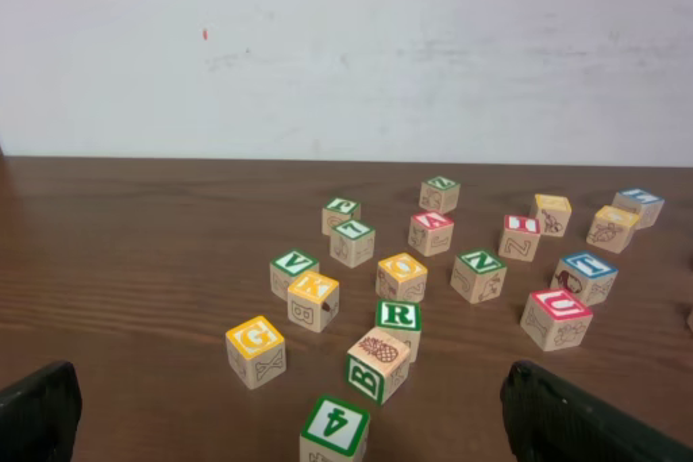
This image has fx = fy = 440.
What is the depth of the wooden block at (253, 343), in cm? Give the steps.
Physical size ≈ 4.1 cm
Edge pixels: (243, 323), (271, 379)
Size in the image = √((271 − 243)² + (379 − 323)²) = 63 px
Depth = focal length × physical size / size in the image = 440 × 4.1 / 63 = 28.6 cm
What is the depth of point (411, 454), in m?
0.250
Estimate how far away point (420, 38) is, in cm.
52.5
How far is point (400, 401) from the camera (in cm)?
27.9
